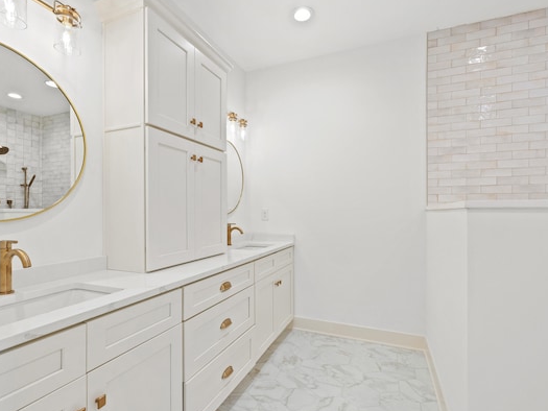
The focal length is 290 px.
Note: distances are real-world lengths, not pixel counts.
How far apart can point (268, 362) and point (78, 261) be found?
154cm

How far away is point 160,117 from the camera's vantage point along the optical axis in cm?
152

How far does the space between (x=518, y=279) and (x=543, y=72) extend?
2.04 meters

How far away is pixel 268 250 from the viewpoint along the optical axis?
2.23 metres

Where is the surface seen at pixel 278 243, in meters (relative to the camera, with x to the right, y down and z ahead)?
(0.04, 0.38, 2.81)

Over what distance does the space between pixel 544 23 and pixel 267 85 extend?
7.40ft

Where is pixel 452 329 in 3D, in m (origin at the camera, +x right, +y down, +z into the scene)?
(0.87, 0.61, 1.42)

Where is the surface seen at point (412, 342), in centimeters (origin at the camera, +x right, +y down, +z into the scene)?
(119, 118, 246)

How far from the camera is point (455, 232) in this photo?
4.46 feet

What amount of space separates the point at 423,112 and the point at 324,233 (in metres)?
1.36

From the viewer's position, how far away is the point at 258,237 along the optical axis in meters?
3.00

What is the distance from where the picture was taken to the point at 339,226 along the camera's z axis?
8.98 ft

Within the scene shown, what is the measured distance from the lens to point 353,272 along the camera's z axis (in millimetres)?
2676

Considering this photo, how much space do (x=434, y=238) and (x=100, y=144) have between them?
219 centimetres

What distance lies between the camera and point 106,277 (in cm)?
137

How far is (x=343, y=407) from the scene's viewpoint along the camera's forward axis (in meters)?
1.73

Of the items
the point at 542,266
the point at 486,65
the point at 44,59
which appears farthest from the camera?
the point at 486,65

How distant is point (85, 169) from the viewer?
4.89ft

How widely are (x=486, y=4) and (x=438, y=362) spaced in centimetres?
257

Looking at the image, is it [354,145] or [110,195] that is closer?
[110,195]

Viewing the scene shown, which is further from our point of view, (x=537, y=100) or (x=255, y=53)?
(x=255, y=53)

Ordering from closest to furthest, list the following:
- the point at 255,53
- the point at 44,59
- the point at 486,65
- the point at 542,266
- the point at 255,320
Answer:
the point at 542,266 < the point at 44,59 < the point at 255,320 < the point at 486,65 < the point at 255,53
